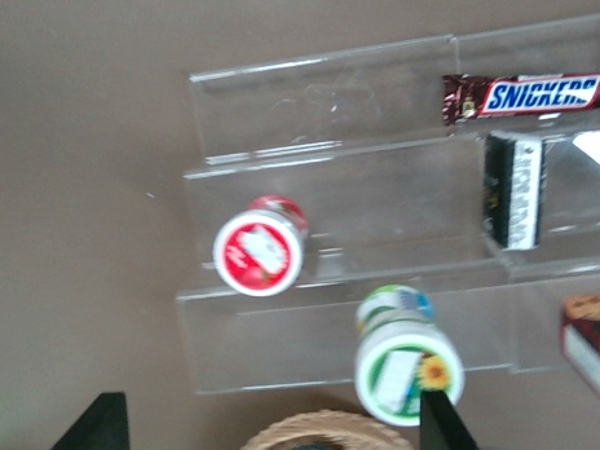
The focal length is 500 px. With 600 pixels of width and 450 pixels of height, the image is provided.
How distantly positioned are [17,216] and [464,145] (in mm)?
448

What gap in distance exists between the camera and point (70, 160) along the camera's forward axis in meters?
0.493

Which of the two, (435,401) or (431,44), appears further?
(431,44)

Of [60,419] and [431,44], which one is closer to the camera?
[431,44]

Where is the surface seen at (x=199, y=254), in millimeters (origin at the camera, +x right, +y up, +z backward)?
(-100, -29, -503)

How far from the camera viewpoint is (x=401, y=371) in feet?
0.858

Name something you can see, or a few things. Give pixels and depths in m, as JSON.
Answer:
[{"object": "green gum", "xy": [407, 358], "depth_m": 0.260}, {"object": "red-bodied gum bottle", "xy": [261, 254], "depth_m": 0.318}]

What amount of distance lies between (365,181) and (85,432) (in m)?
0.382

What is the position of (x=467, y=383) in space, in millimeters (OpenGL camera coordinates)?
(173, -163, -509)

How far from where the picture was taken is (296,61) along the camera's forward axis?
0.454 meters

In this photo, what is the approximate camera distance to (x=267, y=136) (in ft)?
1.545

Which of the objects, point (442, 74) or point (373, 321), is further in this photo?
point (442, 74)

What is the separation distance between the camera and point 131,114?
0.478m

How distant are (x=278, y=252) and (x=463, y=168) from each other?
0.743 ft

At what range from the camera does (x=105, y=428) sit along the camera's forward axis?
12.5 cm

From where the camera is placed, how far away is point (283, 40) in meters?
0.452

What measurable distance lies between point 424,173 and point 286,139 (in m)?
0.133

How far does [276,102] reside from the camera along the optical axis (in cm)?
46.4
